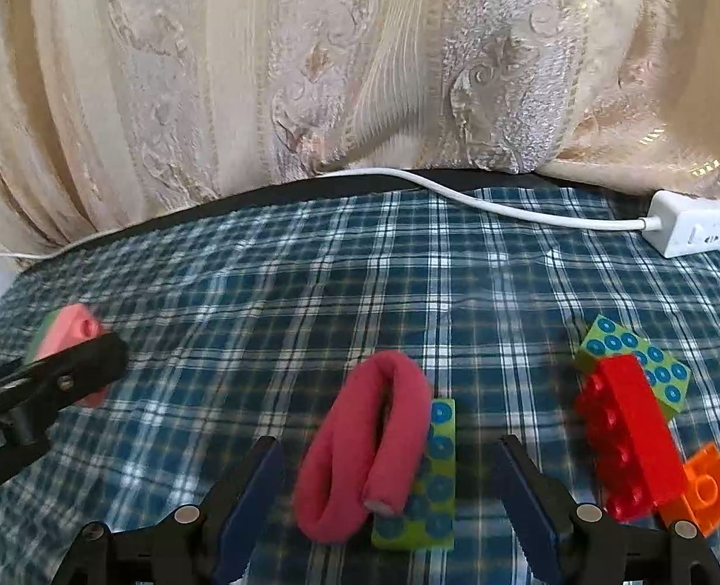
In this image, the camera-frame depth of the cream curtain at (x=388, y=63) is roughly 23 cm.
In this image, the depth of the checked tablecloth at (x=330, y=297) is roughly 22 cm.
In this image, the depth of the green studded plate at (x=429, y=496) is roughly 11 cm.
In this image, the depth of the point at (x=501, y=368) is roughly 16 cm.
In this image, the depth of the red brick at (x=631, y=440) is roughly 9 cm.
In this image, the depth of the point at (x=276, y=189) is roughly 36 cm.
